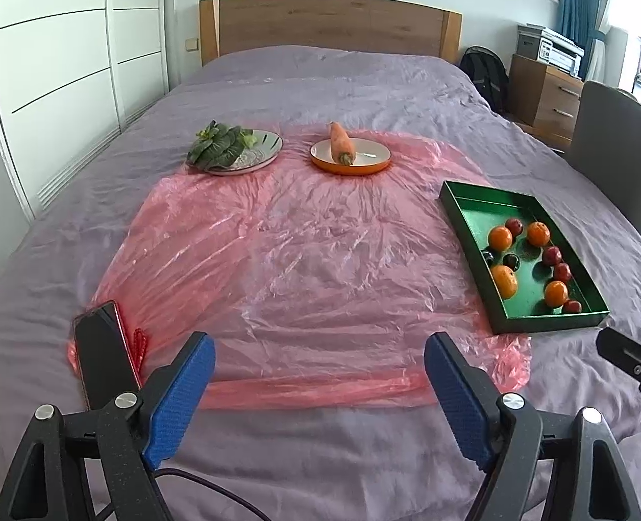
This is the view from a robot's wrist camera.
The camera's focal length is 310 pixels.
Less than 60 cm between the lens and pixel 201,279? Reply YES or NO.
YES.
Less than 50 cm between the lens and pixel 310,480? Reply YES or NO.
YES.
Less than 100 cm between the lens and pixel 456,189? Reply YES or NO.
YES.
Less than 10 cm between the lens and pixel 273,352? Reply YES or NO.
NO.
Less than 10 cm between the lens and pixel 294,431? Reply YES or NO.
NO.
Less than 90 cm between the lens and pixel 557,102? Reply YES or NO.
NO.
